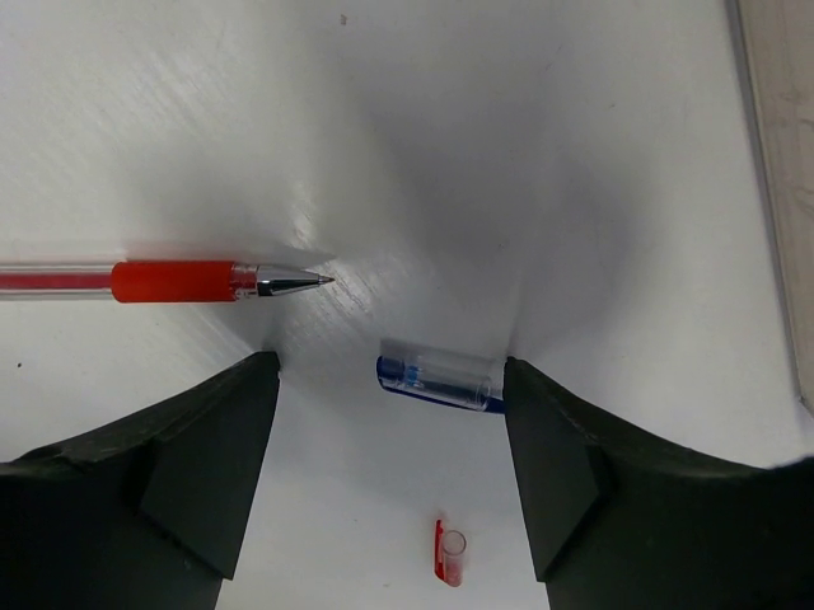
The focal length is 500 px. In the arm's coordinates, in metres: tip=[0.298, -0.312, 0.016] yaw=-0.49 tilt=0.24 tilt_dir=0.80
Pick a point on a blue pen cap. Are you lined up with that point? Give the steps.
Blue pen cap: pixel (434, 375)
Where the gripper would land: (386, 361)
Gap right in the picture ≈ 0.014 m
Gap up in the picture ≈ -0.007 m
Picture right, in the arm's axes = (cos(yaw), sin(yaw)) = (cos(-0.49), sin(-0.49)) = (0.882, -0.471)
Picture up, in the arm's axes = (-sin(yaw), cos(yaw)) = (0.471, 0.882)
Move = gap right × picture right + gap up × picture up = 0.014 × (0.882, -0.471) + (-0.007) × (0.471, 0.882) = (0.009, -0.013) m
Goal = tip + move = (0.298, -0.312) + (0.009, -0.013) = (0.307, -0.325) m
Distance to move = √(0.009² + (-0.013)²) = 0.016 m
Lined up (within 0.02 m)? 0.016 < 0.02, so yes
